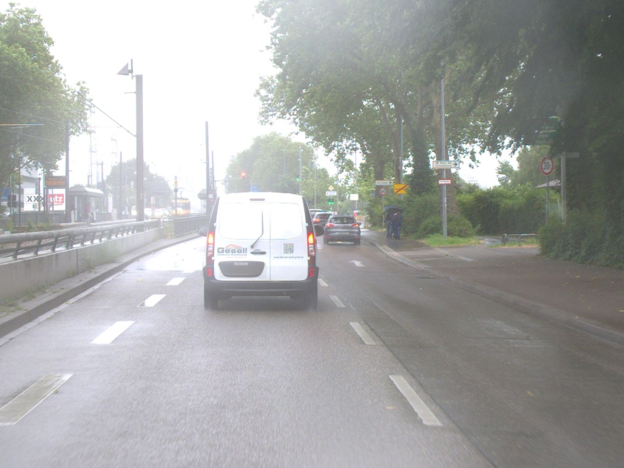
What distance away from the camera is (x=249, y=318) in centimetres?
1905

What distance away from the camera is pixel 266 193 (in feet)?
65.2

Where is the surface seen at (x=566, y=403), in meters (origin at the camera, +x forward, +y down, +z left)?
(11.12, 1.37, -2.07)

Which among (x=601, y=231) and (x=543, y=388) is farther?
(x=601, y=231)

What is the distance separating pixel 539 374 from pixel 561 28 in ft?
66.0

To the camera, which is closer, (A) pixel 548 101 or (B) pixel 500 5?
(B) pixel 500 5

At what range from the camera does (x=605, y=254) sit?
3548 cm

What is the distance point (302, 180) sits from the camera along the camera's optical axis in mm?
19633

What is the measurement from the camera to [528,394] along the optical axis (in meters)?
11.4

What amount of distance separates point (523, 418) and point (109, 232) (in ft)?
82.4

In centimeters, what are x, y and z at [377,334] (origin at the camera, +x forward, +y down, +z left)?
(1653, 121, -79)

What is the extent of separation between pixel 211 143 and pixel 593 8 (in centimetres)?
1267

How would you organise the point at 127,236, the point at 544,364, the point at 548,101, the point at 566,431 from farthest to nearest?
the point at 127,236 > the point at 548,101 > the point at 544,364 > the point at 566,431

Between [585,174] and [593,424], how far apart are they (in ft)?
102

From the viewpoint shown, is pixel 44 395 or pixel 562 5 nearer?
pixel 44 395

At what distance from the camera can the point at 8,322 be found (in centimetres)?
1666

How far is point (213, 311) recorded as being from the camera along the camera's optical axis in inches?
791

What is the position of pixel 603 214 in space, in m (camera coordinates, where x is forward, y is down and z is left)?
(38.22, -0.55, -8.14)

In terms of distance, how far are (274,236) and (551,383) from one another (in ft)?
26.1

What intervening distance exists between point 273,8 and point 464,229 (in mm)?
13804

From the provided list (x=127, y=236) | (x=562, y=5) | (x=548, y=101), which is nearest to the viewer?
(x=562, y=5)

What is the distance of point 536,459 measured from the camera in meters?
8.57

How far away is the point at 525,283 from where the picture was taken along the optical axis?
27.0 metres
